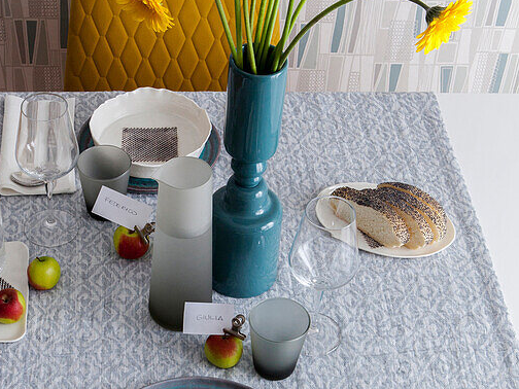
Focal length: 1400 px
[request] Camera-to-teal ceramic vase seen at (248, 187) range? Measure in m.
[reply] 1.71 m
